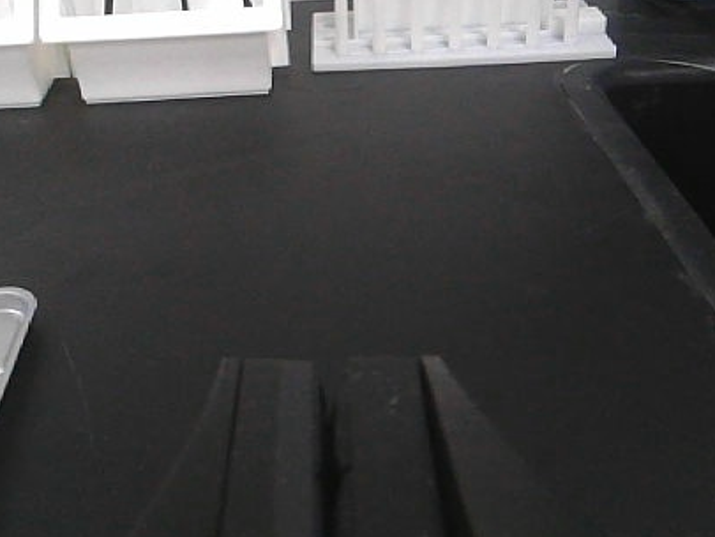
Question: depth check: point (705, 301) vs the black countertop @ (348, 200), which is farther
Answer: black countertop @ (348, 200)

